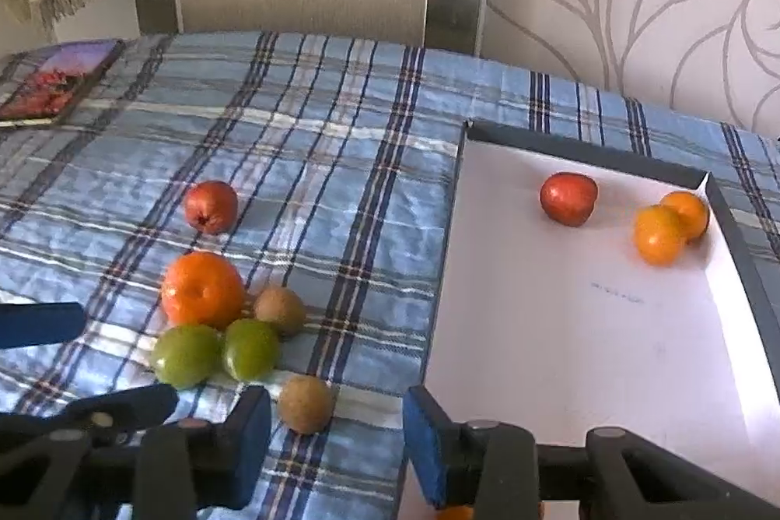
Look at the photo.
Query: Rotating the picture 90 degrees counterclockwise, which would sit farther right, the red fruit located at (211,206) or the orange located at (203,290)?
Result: The orange.
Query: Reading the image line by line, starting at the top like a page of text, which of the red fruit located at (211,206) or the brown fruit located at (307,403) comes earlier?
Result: The red fruit.
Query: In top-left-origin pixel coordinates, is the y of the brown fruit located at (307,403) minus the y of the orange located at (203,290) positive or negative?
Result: Positive.
